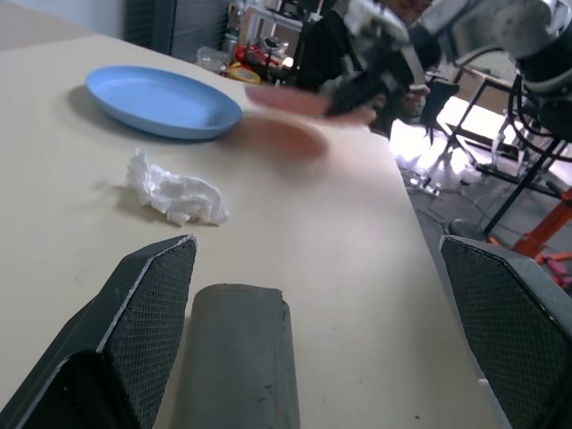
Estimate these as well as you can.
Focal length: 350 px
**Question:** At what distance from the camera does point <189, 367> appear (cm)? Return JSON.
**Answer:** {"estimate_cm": 16.8}

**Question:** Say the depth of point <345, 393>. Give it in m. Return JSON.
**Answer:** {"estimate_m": 0.210}

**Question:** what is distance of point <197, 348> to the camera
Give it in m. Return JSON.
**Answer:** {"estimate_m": 0.176}

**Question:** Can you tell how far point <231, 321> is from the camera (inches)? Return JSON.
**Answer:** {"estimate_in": 7.5}

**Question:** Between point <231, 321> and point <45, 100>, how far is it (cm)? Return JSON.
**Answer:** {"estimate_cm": 36.9}

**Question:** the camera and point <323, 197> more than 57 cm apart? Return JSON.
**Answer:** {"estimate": false}

